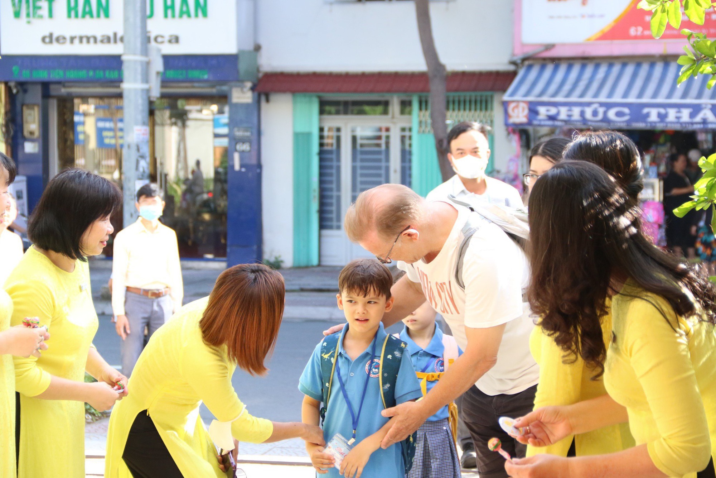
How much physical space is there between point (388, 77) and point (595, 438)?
35.2ft

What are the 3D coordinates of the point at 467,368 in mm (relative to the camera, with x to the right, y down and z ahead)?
(409, 484, 2615)

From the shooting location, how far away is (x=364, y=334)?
3025 mm

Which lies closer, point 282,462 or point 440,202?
point 440,202

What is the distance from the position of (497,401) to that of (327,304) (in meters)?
7.18

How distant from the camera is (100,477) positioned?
418cm

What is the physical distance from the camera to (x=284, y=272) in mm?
12609

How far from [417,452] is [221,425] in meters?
0.97

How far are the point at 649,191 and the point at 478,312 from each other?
31.8ft

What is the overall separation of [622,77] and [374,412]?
31.3 ft

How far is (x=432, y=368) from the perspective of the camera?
363 cm

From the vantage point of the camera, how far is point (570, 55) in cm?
1141

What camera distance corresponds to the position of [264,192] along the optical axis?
13.0m

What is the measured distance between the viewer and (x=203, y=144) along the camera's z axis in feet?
43.4

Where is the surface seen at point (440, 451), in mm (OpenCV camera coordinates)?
(377, 969, 3203)

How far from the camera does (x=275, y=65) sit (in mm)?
12734

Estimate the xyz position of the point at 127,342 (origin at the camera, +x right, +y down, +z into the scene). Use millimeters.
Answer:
(-1936, 868, 5891)

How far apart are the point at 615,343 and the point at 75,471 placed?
213 cm

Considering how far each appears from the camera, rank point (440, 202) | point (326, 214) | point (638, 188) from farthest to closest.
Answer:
1. point (326, 214)
2. point (440, 202)
3. point (638, 188)

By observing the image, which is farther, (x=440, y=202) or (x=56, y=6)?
(x=56, y=6)

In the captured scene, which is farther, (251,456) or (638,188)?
(251,456)

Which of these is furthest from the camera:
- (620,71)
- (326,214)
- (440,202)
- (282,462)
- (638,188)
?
(326,214)

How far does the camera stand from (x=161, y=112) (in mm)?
13266
